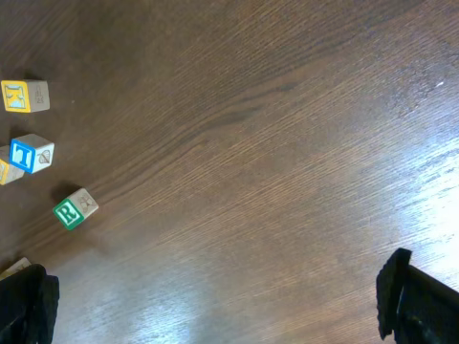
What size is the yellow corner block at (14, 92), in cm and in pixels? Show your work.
Real span: about 3.1 cm
Edges: (13, 81), (18, 112)
Apparent span = sqrt((18 - 13)^2 + (112 - 81)^2) = 31 px
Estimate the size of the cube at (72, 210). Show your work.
Real span: about 4.3 cm
Edges: (60, 221), (91, 196)
Apparent span = sqrt((91 - 60)^2 + (221 - 196)^2) = 40 px
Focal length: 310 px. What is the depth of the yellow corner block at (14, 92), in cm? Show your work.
Depth = focal length * real span / apparent span = 310 * 3.1 / 31 = 31.0 cm
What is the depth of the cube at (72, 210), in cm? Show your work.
Depth = focal length * real span / apparent span = 310 * 4.3 / 40 = 33.3 cm
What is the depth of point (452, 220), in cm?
28.1
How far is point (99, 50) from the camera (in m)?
0.30
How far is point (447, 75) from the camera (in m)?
0.25
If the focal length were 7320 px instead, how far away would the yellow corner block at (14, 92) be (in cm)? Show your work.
Depth = focal length * real span / apparent span = 7320 * 3.1 / 31 = 732.0 cm
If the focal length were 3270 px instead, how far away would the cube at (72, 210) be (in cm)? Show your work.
Depth = focal length * real span / apparent span = 3270 * 4.3 / 40 = 351.5 cm
